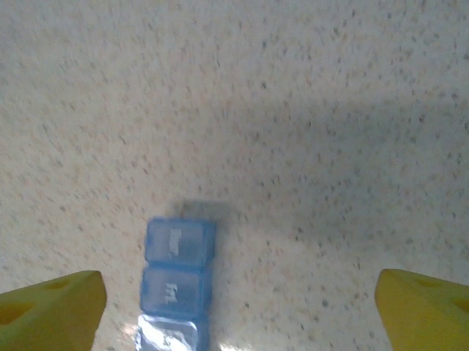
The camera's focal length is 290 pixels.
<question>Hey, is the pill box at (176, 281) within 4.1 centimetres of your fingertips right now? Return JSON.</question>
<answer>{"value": false}</answer>
